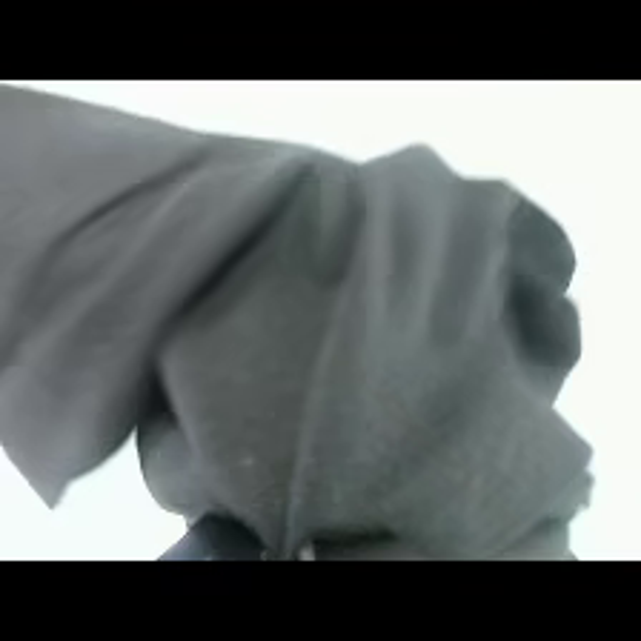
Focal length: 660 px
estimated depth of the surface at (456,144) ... 38 cm
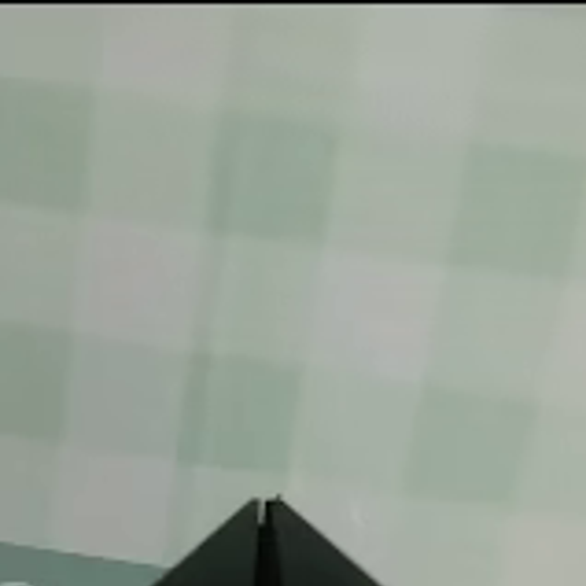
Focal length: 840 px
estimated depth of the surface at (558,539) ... 30 cm
